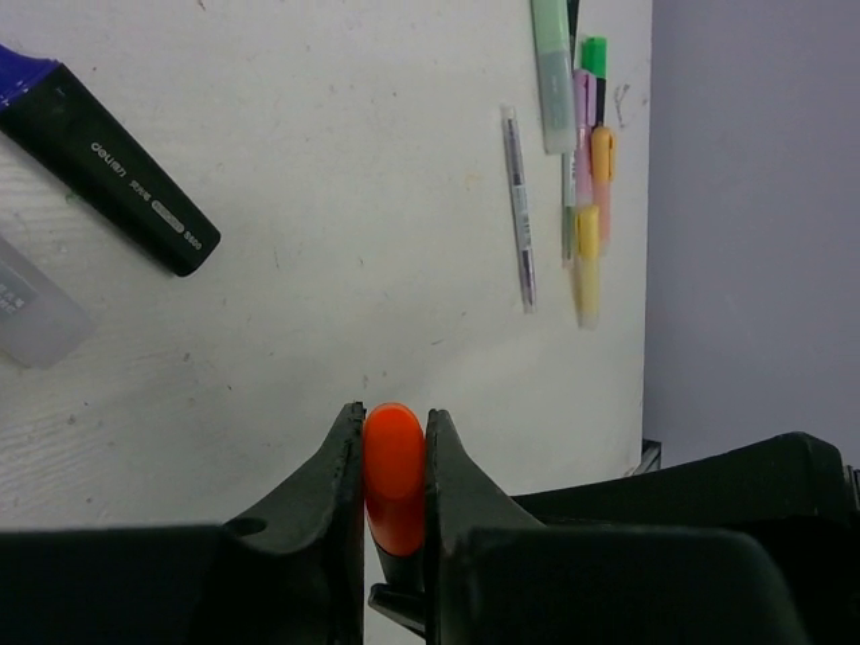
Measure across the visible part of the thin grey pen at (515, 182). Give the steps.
Real size: about 15.3 cm
Edge pixels: (507, 106), (531, 310)
Apparent size = sqrt((531 - 507)^2 + (310 - 106)^2) = 205 px
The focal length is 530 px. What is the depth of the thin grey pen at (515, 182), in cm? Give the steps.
Depth = focal length * real size / apparent size = 530 * 15.3 / 205 = 39.6 cm
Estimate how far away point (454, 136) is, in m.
0.325
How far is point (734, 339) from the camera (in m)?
0.632
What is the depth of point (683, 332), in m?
0.667
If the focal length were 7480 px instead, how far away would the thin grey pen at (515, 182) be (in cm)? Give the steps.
Depth = focal length * real size / apparent size = 7480 * 15.3 / 205 = 558.3 cm
